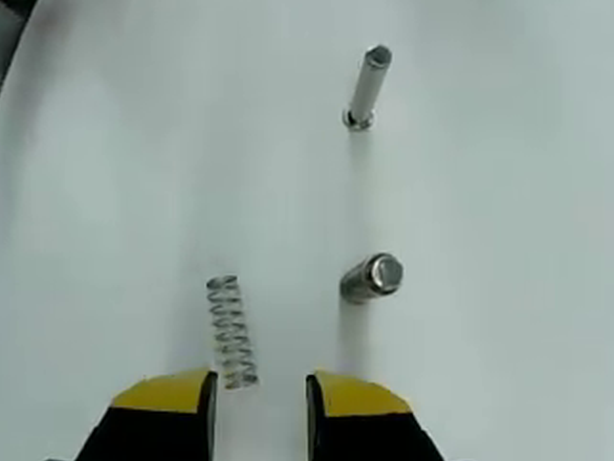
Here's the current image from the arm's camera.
Question: Tell me the distance from the camera to point (x=169, y=347). Use cm. Return JSON.
Answer: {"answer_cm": 17.9}

Question: What's the as-the-crow-flies distance from point (x=134, y=266) to point (x=144, y=117) in cm? Return JSON.
Answer: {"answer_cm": 8.5}

Question: Say the depth of point (x=75, y=310). Use cm. Return JSON.
Answer: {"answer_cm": 17.9}

Question: Point (x=232, y=398) and point (x=144, y=117): which of them is farther from the lens? Return JSON.
Answer: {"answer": "point (x=144, y=117)"}

Question: Which object lies further away from the lens, point (x=134, y=266) or point (x=406, y=37)? Return JSON.
Answer: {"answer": "point (x=406, y=37)"}

Question: what's the real distance point (x=406, y=37) to point (x=75, y=310)
Use cm. Return JSON.
Answer: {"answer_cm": 25.1}

